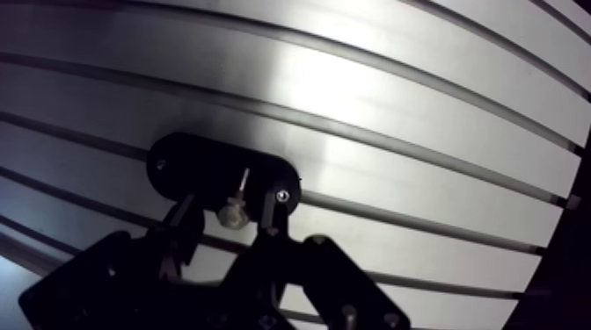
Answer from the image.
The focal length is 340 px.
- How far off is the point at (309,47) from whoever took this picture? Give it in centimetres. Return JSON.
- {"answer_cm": 20.1}
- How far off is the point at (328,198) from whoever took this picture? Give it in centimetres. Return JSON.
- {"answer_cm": 23.3}
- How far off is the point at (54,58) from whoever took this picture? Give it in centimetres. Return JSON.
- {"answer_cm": 19.5}
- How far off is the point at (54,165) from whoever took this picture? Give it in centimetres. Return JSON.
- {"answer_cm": 21.7}
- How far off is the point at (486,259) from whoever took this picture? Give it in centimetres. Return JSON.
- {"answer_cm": 24.5}
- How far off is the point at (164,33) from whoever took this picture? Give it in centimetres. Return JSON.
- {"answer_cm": 19.5}
